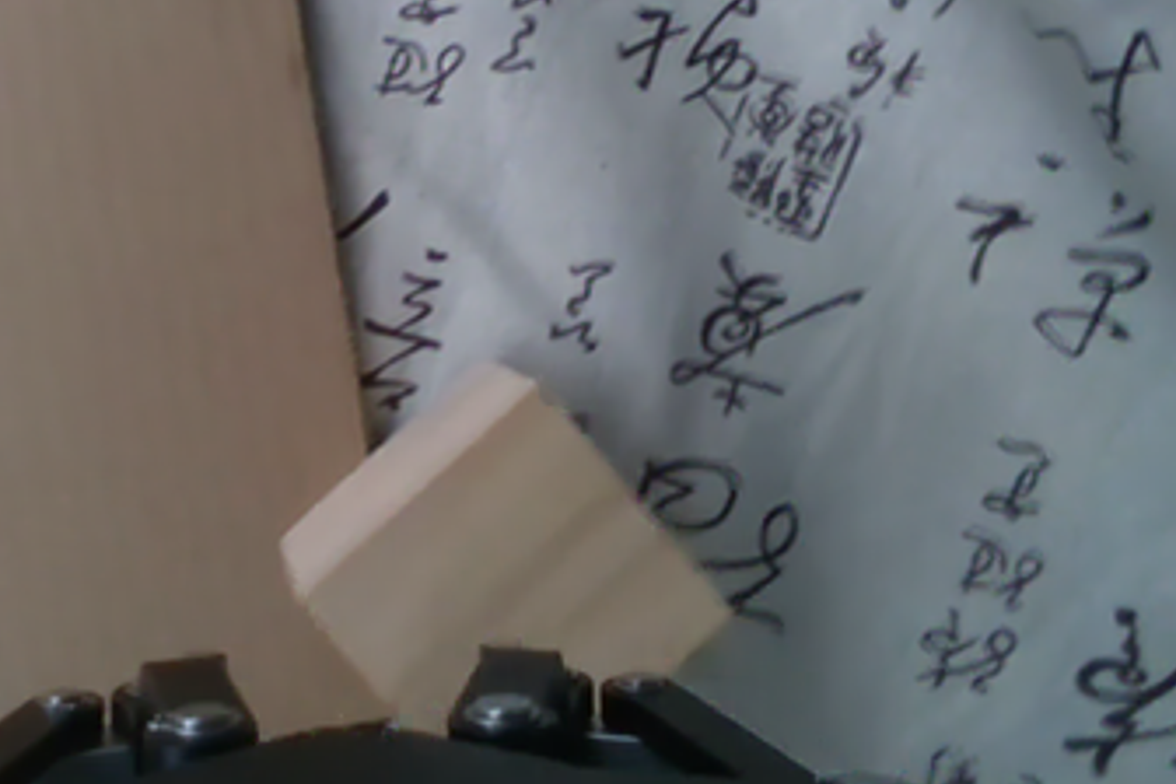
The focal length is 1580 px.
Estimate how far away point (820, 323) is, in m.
0.358
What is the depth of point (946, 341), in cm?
35.6
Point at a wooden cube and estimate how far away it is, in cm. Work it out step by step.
Pixel: (505, 540)
Edge pixels: (372, 692), (621, 477)
Size in pixels = sqrt((621 - 372)^2 + (692 - 477)^2) = 329 px
Real size: about 6.1 cm
Depth = focal length * real size / size in pixels = 1580 * 6.1 / 329 = 29.3 cm
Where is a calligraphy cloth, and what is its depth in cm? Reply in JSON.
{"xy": [932, 148], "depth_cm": 35.3}
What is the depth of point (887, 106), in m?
0.354
